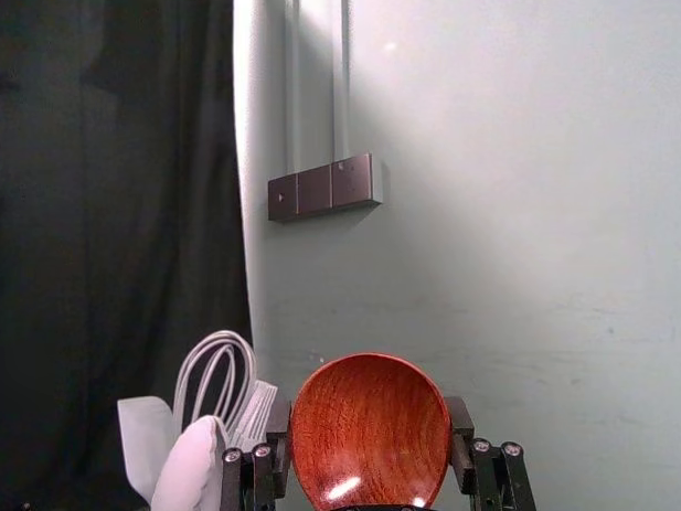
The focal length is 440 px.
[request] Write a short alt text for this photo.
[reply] A gripper holds a reddish-brown wooden bowl in front of a pale wall, with white kitchen utensils and a dark curtain to the left.
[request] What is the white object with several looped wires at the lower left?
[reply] It is a whisk.
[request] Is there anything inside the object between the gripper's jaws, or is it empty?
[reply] It looks empty, with only its shiny inner surface showing.
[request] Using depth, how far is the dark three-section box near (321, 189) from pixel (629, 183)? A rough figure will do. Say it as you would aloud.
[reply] Fifty centimetres
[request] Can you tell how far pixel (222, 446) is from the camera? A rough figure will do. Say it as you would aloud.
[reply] Twenty-two centimetres
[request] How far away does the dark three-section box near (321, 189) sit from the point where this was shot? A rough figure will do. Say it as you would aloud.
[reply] Eighty-four centimetres
